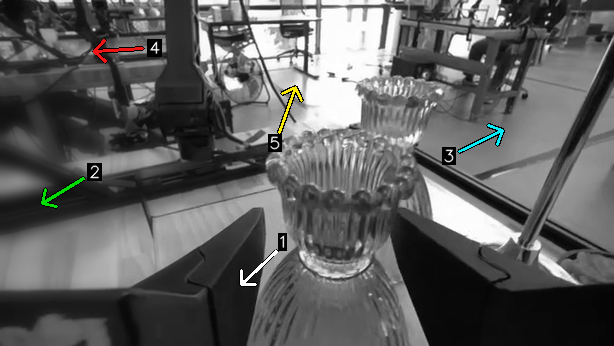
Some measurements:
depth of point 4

Close to 127 centimeters.

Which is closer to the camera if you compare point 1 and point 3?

Point 1 is nearer.

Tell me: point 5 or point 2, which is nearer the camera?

Going with point 2.

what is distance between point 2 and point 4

112 centimeters or so.

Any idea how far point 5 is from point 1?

The distance is about 404 centimeters.

